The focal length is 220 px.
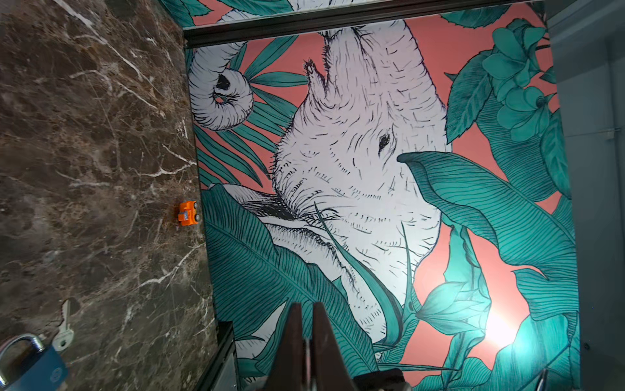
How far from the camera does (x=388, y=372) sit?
203 mm

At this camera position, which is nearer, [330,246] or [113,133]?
[113,133]

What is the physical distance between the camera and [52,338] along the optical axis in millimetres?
209

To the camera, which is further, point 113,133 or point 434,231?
point 434,231

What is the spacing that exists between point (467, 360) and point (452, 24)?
84.5 centimetres

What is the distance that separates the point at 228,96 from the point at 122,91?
0.297 meters

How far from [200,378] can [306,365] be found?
1.701 ft

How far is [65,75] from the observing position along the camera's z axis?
247 millimetres

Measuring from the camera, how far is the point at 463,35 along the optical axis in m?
0.582

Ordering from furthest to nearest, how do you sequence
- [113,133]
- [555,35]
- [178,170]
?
[555,35] > [178,170] > [113,133]

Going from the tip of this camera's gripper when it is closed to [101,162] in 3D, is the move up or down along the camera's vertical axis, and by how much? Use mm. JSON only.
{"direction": "up", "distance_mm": 82}

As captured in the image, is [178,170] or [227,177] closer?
[178,170]

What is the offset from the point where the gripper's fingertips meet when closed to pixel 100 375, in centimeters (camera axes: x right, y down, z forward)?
(-23.3, 14.9, 15.5)

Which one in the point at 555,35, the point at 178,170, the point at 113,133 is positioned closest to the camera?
the point at 113,133

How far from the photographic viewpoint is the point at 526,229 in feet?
1.876

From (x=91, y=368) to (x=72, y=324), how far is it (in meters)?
0.055

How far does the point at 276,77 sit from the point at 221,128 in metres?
0.199

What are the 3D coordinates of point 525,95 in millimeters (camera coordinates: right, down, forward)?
(577, -228, 573)

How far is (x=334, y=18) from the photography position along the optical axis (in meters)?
0.577

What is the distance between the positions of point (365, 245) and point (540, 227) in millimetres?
454

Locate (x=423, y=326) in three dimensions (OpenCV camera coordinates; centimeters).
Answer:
(31.8, 34.9, 59.1)

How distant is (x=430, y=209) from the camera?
58.2cm

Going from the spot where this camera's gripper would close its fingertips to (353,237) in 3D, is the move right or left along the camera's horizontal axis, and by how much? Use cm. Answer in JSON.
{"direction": "right", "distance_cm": 13.0}

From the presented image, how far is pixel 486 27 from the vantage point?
580 millimetres

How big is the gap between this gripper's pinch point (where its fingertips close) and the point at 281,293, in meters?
0.556

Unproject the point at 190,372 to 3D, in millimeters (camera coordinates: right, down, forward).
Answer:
(-215, 322, 409)

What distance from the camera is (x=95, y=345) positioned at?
0.811ft
